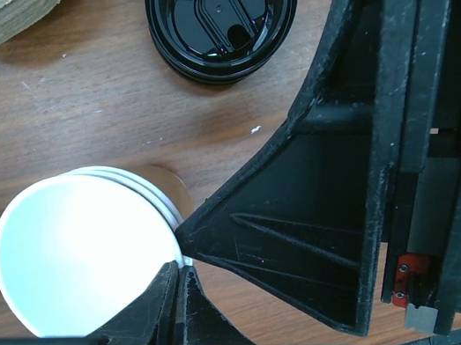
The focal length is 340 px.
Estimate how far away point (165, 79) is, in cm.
25.5
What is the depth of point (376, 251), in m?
0.08
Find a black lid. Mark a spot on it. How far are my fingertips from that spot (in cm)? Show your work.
Where the fingertips would meet: pixel (179, 270), depth ≈ 14.8 cm
Black lid: pixel (215, 41), depth ≈ 22.0 cm
Ahead = object depth - fingertip depth = 22.0 - 14.8 = 7.2 cm
Right of the fingertips ≈ 1.9 cm
Down from the fingertips ≈ -13.6 cm
Distance = sqrt(ahead^2 + right^2 + down^2) = sqrt(7.2^2 + 1.9^2 + (-13.6)^2) = 15.5 cm
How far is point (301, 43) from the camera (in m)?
0.26
